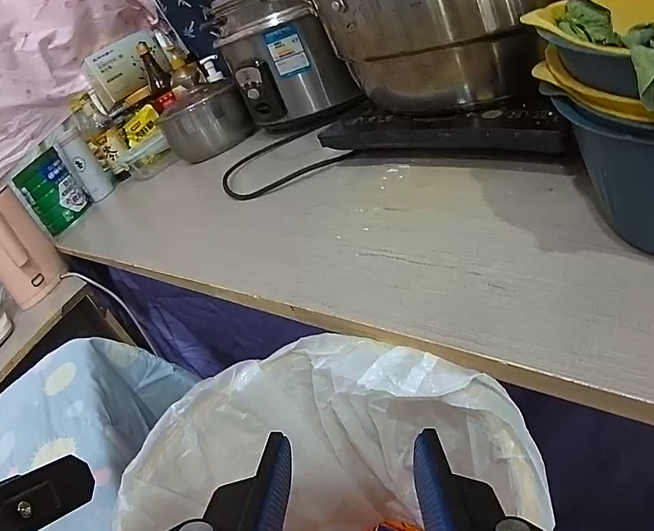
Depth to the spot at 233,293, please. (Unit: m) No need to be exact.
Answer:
0.39 metres
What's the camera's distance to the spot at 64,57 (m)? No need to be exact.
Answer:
0.98 metres
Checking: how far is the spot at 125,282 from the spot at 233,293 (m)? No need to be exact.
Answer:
0.64 metres
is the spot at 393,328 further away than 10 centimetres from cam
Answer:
yes
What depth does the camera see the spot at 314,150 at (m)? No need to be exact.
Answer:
0.61 metres
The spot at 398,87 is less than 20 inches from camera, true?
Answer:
yes
